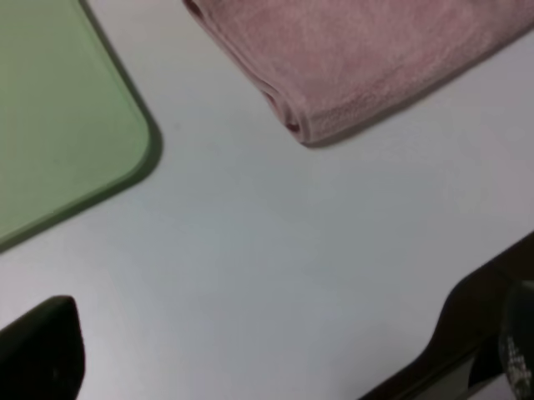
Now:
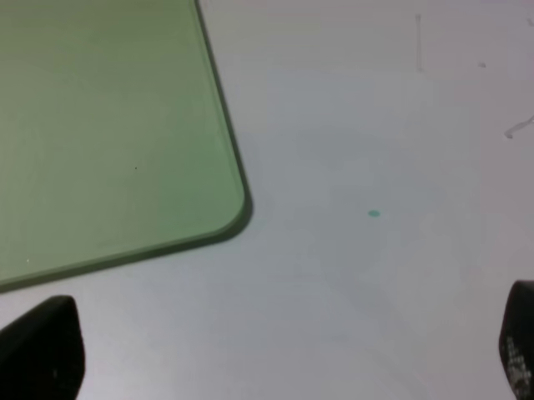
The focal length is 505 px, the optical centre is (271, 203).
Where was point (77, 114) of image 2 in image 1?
out of view
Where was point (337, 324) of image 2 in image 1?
[281, 240]
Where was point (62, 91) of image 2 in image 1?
out of view
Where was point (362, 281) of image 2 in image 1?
[296, 189]
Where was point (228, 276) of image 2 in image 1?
[154, 220]
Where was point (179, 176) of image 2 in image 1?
[67, 120]
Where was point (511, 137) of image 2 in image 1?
out of view
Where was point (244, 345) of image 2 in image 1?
[190, 287]
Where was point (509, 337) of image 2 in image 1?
on the gripper
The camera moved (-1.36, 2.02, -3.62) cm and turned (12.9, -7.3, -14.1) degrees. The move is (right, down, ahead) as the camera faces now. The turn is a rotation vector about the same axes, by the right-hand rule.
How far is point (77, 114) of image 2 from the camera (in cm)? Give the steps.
Match in image 1: out of view, so can't triangulate
Estimated depth ≈ 47.6 cm
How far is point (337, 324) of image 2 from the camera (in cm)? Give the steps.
Match in image 1: (281, 240)
Lens distortion: small
Corrected for the turn = (281, 240) rotated by (-12.9, 7.3, 14.1) degrees = (323, 368)
Disparity in y = 368 - 324 = 44 px
Pixels from centre = 368 - 203 = 165 px
Depth = (focal length · move down - pixels from centre · move ahead) / disparity = (505 · 2.02 - 165 · (-3.62)) / 44 = (1020.1 - (-597.3)) / 44 = 1617.4 / 44 = 36.8 cm
